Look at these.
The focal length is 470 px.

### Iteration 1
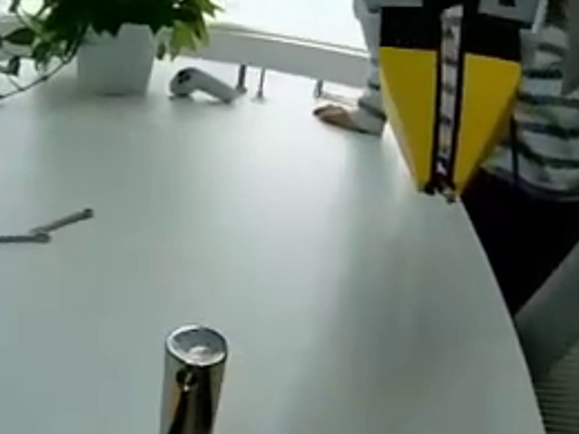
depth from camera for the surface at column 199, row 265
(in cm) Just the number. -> 25.8
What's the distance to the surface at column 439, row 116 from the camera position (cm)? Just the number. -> 14.1
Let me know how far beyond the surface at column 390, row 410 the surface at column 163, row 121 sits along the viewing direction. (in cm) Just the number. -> 42.7

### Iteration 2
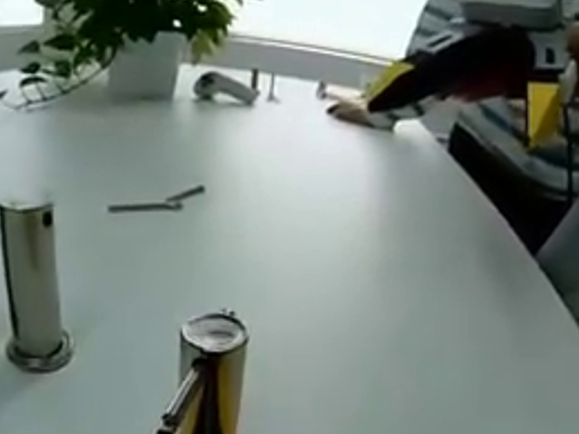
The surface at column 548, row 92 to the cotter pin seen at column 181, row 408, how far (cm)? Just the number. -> 25.8
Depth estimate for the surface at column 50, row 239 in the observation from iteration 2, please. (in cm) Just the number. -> 14.0
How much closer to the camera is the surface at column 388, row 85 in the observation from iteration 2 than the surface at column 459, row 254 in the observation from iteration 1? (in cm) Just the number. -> 5.3
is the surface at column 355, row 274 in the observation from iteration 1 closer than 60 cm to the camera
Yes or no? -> yes
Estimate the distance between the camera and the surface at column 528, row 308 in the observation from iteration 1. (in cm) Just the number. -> 28.0
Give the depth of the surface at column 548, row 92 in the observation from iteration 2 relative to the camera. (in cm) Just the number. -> 23.9
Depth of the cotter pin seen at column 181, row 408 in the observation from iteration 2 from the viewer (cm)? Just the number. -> 8.2
